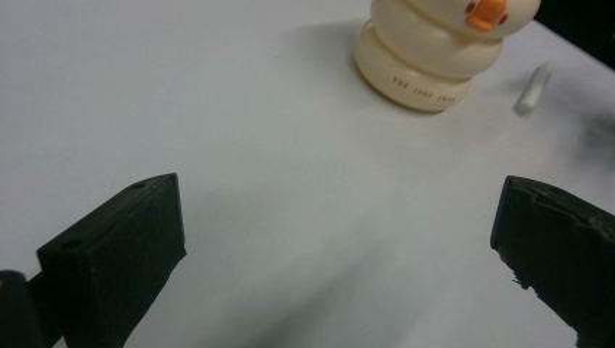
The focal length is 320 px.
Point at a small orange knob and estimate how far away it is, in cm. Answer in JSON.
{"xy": [489, 18], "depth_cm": 18.1}
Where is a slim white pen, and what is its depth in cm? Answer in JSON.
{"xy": [525, 105], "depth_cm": 29.4}
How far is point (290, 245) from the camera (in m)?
0.154
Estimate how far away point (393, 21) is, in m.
0.206
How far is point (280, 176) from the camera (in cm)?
17.7
